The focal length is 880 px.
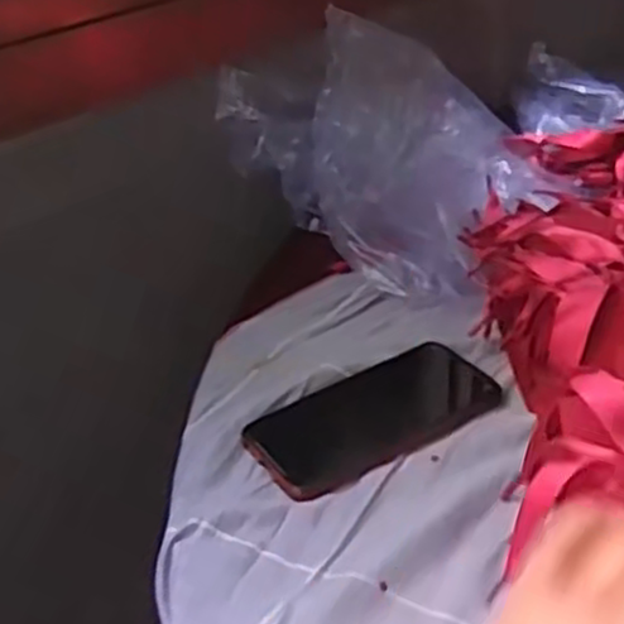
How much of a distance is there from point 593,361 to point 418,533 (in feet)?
0.446

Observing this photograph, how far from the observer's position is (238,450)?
22.45 inches

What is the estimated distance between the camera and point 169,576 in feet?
1.645

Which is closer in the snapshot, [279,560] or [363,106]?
[279,560]

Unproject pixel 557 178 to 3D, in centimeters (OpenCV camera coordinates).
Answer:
(23.3, -12.7, 84.4)

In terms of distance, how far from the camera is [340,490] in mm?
536

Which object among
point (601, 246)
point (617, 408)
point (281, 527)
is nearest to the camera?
point (617, 408)

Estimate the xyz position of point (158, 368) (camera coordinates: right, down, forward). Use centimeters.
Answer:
(-14.4, 5.3, 82.5)

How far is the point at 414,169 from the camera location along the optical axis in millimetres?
771

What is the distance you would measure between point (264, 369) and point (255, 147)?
25.3 centimetres

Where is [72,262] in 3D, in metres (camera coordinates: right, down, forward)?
(-0.257, -0.054, 0.942)

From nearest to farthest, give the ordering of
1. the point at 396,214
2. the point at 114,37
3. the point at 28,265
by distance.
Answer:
the point at 396,214 < the point at 28,265 < the point at 114,37

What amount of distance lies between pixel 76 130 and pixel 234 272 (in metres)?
0.219

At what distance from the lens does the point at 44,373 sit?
2.986ft

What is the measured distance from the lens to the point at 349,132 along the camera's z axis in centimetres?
76.1

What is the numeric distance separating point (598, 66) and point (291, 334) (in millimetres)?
714

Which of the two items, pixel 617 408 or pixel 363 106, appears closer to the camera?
pixel 617 408

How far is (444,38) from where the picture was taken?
100.4 cm

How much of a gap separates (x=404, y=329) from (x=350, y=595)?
26.6 cm

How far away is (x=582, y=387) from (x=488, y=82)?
0.641 m

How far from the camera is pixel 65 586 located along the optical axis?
2.594ft

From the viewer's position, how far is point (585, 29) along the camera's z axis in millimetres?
1154

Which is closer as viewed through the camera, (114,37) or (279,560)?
(279,560)
